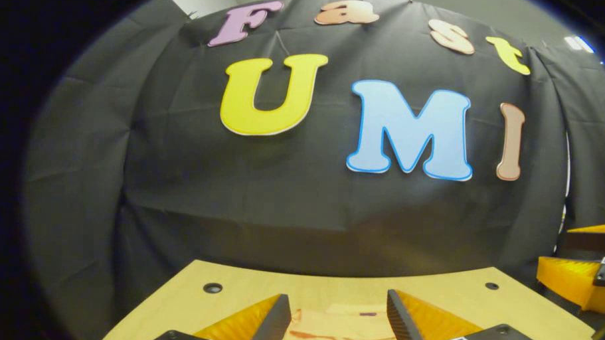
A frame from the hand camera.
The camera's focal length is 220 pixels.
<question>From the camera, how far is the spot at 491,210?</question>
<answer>In this image, the depth of the spot at 491,210 is roughly 508mm.</answer>
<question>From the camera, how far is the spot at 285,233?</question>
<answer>In this image, the depth of the spot at 285,233 is roughly 586mm.</answer>
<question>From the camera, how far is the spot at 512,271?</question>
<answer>In this image, the depth of the spot at 512,271 is roughly 452mm.</answer>
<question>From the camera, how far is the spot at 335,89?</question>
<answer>In this image, the depth of the spot at 335,89 is roughly 605mm.</answer>
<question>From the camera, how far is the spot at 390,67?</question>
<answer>In this image, the depth of the spot at 390,67 is roughly 585mm.</answer>
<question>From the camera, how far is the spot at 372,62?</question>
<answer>In this image, the depth of the spot at 372,62 is roughly 592mm.</answer>
